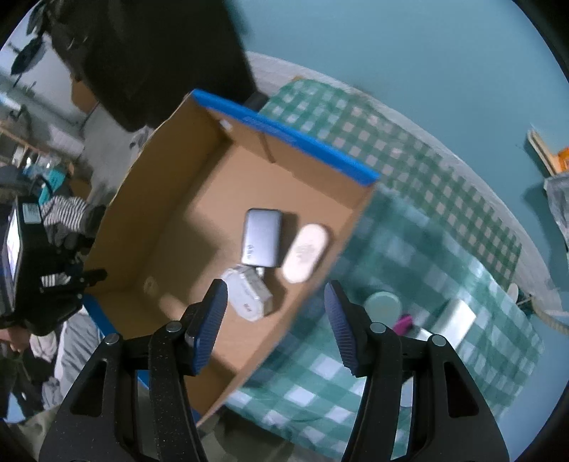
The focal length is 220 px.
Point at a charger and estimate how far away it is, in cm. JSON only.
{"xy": [262, 236], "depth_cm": 23.9}
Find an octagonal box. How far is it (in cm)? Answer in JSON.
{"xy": [249, 295], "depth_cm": 23.0}
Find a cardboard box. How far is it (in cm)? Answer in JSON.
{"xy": [170, 227], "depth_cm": 30.0}
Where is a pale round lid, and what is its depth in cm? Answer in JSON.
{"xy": [383, 306], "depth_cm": 18.7}
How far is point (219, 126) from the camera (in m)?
0.273
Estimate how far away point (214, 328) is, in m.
0.089
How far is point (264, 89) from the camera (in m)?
0.918
